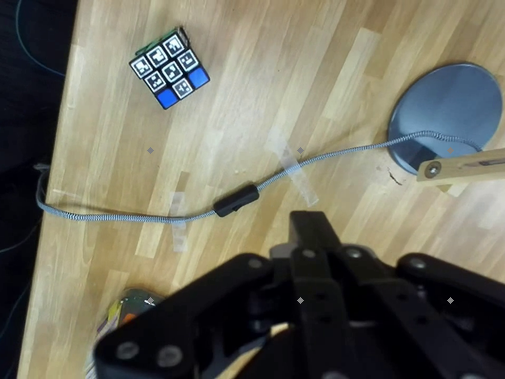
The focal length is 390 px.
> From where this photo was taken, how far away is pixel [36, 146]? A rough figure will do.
Pixel [36, 146] lies at roughly 1143 millimetres from the camera.
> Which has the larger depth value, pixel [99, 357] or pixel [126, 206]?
Out of pixel [99, 357] and pixel [126, 206], the one further from the camera is pixel [126, 206].
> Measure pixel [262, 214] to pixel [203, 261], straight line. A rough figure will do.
In the real scene, pixel [262, 214] and pixel [203, 261] are separated by 107 millimetres, point to point.
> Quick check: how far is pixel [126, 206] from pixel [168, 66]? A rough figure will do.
The actual distance between pixel [126, 206] and pixel [168, 66] is close to 198 millimetres.
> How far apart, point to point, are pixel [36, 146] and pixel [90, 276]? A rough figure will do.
distance from pixel [36, 146] to pixel [90, 276] is roughly 798 millimetres
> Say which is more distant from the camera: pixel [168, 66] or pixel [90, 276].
Looking at pixel [168, 66] and pixel [90, 276], the one further back is pixel [90, 276].
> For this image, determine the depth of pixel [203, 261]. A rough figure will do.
Pixel [203, 261] has a depth from the camera of 536 millimetres.
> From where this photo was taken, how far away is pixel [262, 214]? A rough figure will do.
Looking through the camera, pixel [262, 214] is about 517 millimetres away.
